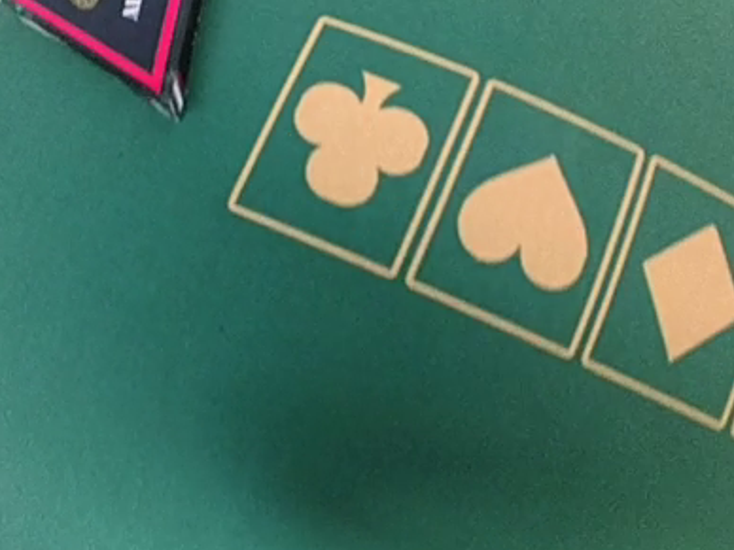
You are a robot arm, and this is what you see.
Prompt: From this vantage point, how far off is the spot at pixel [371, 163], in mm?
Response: 153 mm

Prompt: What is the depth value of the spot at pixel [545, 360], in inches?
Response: 6 in

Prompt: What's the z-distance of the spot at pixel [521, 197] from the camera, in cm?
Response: 15 cm

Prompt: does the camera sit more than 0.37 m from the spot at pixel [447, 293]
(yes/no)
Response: No

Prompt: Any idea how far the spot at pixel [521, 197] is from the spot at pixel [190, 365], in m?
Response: 0.09 m

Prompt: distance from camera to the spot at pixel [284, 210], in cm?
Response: 15 cm

